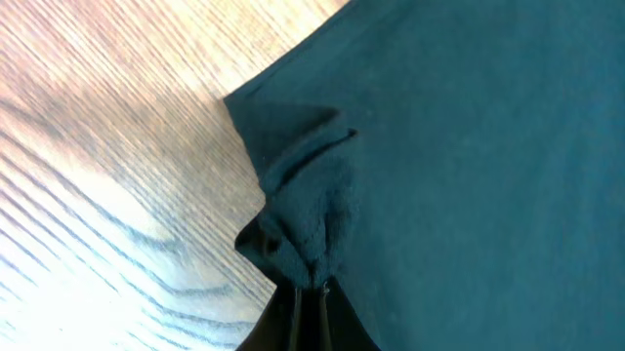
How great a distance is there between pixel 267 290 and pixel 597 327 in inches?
9.27

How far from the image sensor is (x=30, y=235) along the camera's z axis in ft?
0.511

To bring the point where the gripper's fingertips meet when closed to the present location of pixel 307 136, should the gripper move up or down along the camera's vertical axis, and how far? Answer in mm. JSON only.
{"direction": "up", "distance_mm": 58}

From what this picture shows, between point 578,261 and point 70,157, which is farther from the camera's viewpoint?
point 578,261

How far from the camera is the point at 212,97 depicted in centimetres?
17.7

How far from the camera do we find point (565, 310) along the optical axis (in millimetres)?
220

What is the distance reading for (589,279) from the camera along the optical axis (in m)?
0.225

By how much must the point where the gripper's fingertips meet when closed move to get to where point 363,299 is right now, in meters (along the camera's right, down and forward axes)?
(0.032, 0.042, 0.099)

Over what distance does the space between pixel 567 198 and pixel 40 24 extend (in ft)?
1.113

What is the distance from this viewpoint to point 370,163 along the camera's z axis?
20.3 centimetres

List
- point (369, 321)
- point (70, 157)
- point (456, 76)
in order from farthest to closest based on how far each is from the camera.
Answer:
1. point (456, 76)
2. point (369, 321)
3. point (70, 157)

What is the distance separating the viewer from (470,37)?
0.714 ft

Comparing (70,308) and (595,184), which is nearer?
(70,308)

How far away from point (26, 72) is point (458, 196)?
253mm

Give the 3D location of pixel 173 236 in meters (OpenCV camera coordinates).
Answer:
(-0.076, 0.033, 0.172)

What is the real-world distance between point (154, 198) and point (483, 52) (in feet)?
0.761

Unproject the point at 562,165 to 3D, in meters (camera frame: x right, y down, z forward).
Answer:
(0.180, -0.008, 0.227)

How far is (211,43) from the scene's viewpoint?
17.6 cm

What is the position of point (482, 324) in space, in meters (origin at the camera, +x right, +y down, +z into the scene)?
(0.113, 0.099, 0.210)

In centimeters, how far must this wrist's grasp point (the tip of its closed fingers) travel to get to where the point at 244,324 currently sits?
10.7

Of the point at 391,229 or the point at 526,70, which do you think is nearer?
the point at 391,229

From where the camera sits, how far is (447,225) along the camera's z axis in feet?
0.682

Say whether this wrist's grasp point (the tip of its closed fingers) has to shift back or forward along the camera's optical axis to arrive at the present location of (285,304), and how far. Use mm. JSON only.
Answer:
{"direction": "back", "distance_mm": 24}

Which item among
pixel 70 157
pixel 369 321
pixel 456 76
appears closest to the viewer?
pixel 70 157

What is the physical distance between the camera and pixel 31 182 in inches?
6.14

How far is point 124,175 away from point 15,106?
0.194 ft

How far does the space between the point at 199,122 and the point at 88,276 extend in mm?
98
